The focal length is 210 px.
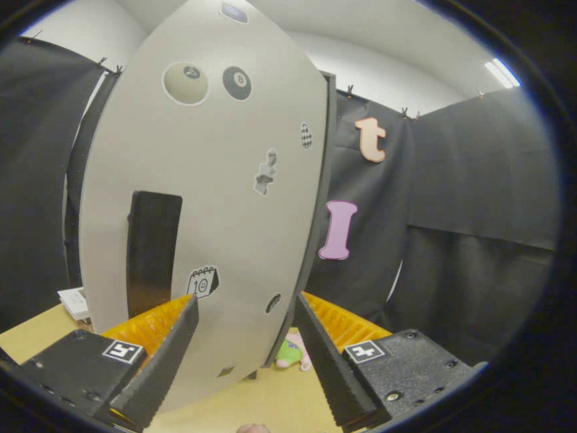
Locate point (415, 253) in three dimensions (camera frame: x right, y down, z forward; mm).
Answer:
(657, 210, 923)

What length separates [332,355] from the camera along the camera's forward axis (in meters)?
0.08

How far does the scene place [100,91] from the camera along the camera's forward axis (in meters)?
0.57

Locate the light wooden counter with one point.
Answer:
(268,403)

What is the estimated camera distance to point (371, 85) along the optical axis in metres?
0.99

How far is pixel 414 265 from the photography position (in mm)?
909

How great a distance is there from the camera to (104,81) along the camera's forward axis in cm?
56.9

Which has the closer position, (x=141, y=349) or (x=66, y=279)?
(x=141, y=349)

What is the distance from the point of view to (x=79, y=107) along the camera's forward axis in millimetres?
483

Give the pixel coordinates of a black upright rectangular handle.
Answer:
[154, 250]

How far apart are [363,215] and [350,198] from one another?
11.0cm

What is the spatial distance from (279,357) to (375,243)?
0.72 meters

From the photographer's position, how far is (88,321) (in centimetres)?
37.5

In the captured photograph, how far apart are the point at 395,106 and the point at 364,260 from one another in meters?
1.02

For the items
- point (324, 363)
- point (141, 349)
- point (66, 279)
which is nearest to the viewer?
point (141, 349)

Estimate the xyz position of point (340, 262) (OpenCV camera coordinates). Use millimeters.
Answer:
(256, 251, 986)

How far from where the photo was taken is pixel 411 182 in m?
0.98

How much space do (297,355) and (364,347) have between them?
65.0 centimetres

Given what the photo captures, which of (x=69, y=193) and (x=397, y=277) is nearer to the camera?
(x=69, y=193)
